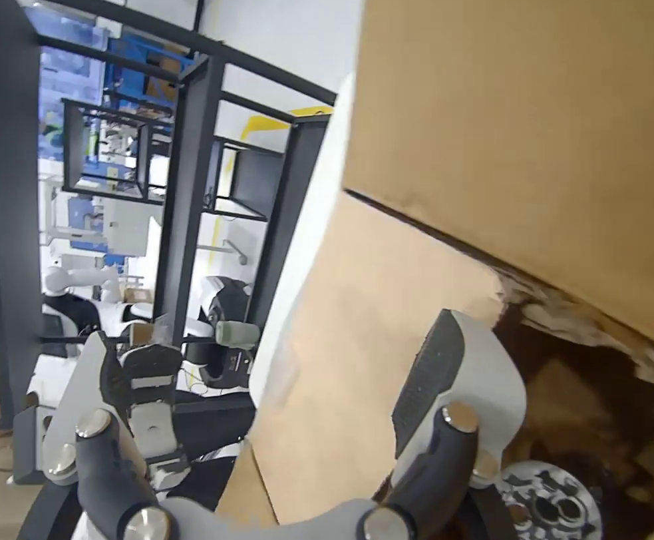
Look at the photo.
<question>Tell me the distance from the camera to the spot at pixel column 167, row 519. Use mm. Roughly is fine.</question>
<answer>49 millimeters</answer>
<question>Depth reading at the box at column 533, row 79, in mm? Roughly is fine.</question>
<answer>112 millimeters</answer>
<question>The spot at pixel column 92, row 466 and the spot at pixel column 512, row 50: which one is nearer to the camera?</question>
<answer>the spot at pixel column 92, row 466</answer>
